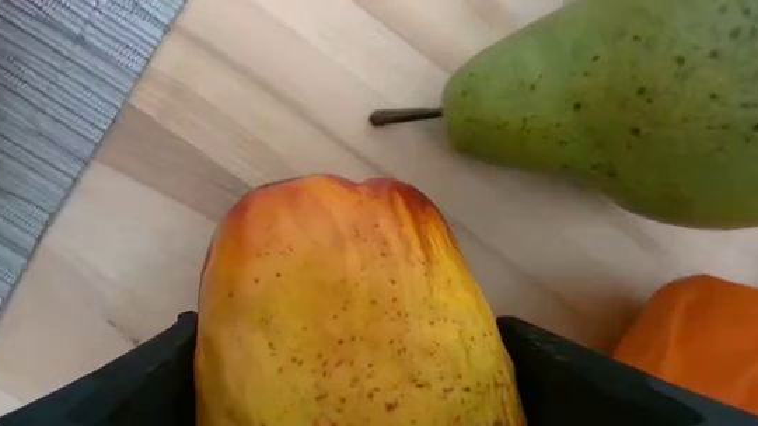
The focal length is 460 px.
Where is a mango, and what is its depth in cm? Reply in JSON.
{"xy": [352, 337], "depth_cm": 7.9}
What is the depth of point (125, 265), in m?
0.136
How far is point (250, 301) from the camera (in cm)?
8.2
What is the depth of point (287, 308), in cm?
8.1
